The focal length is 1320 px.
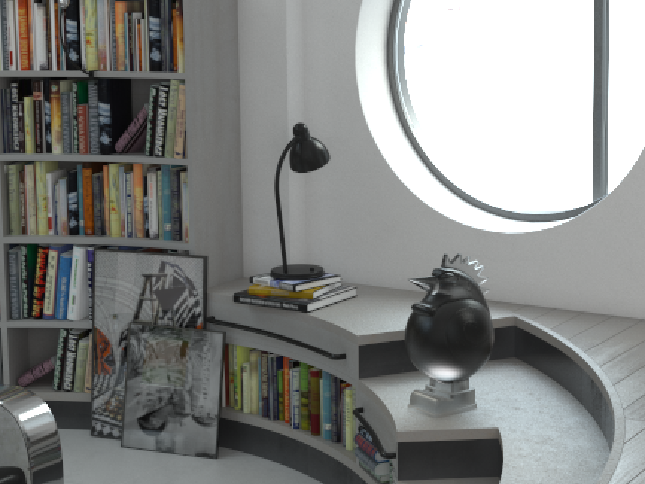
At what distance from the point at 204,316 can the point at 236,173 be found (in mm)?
683

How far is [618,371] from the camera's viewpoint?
14.9 ft

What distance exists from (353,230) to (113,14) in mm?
1441

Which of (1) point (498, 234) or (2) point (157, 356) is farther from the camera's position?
(2) point (157, 356)

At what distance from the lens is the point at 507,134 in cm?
2566

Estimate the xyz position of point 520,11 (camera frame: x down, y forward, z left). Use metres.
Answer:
(-4.51, 25.38, -3.85)

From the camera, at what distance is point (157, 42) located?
5.93 m

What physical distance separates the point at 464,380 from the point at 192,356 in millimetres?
1622

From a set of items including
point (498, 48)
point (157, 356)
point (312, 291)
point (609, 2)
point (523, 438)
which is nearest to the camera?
point (523, 438)

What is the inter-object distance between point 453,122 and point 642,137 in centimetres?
1704

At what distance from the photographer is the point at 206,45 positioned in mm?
5902

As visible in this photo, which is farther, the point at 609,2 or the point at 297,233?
the point at 609,2

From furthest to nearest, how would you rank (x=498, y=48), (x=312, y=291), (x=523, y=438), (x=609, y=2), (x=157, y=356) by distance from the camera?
(x=609, y=2) → (x=498, y=48) → (x=157, y=356) → (x=312, y=291) → (x=523, y=438)

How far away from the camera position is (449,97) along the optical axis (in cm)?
2599

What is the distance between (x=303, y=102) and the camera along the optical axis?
6068 millimetres

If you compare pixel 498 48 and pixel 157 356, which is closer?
pixel 157 356

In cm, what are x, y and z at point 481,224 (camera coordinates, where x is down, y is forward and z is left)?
(-8, 572, -69)

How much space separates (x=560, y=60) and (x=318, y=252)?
19.9 meters

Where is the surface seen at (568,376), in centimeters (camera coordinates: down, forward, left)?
(50, 491, -92)

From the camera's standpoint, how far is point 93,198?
6.24 metres

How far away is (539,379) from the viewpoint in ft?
16.7

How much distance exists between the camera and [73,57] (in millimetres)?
6086

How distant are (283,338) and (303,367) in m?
0.16
